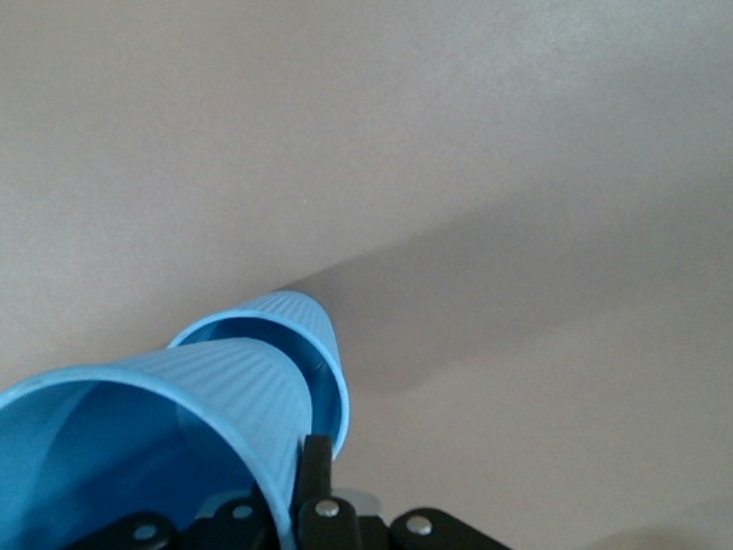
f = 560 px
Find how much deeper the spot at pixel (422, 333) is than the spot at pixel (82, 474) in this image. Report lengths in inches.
6.6 inches.
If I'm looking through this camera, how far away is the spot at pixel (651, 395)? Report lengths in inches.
13.1 inches.
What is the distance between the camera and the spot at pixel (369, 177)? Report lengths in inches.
12.3 inches.
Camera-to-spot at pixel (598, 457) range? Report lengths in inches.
13.4 inches.
